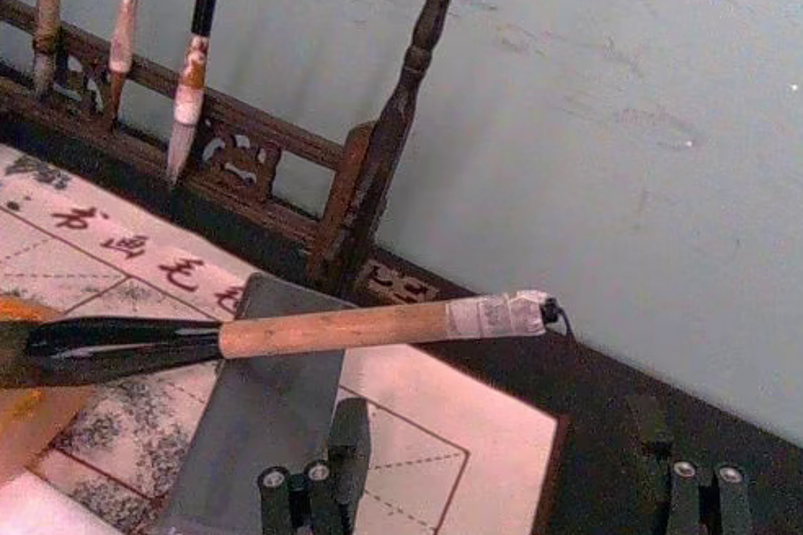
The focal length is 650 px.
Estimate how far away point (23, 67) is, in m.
0.486
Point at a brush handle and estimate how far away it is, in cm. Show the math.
Location: (488, 315)
Edge pixels: (220, 336), (542, 312)
Size in the image = sqrt((542 - 220)^2 + (336 - 312)^2) = 323 px
Actual size: about 11.1 cm
Distance from the camera = focal length * actual size / size in the image = 650 * 11.1 / 323 = 22.3 cm
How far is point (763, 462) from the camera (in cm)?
39.9
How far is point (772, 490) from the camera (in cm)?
38.0
